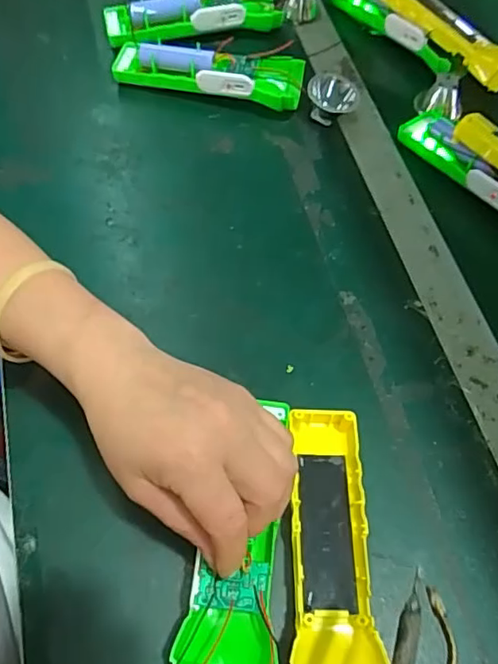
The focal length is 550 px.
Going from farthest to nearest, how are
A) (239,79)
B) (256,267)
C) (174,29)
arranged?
(174,29), (239,79), (256,267)

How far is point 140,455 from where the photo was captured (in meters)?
0.244

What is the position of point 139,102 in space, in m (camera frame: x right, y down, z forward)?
(-0.097, -0.202, 0.511)

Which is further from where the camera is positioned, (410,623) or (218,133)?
(218,133)

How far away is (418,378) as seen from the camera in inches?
14.85

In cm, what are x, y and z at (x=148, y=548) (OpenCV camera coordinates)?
(-5.8, 12.6, 30.8)

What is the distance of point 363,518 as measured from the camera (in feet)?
1.003

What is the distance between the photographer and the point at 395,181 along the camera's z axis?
473 mm

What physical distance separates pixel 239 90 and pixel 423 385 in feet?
0.964

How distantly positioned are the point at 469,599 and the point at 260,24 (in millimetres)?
517

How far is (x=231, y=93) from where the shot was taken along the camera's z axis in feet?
1.615

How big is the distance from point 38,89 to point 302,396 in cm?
37.7

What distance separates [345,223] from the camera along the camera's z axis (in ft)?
1.465

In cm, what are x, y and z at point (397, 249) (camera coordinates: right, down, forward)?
(11.7, -6.3, 43.8)

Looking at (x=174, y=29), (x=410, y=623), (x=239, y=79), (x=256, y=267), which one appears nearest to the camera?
(x=410, y=623)

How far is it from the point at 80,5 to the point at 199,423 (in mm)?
505

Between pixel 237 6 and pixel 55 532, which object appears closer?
pixel 55 532

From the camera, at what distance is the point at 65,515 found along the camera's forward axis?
1.038ft

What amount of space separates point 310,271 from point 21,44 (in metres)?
0.365

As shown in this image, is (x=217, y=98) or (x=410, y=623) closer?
(x=410, y=623)

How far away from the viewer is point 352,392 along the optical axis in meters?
0.366

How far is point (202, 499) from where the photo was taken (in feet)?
0.780

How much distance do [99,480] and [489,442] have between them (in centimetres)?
25.1
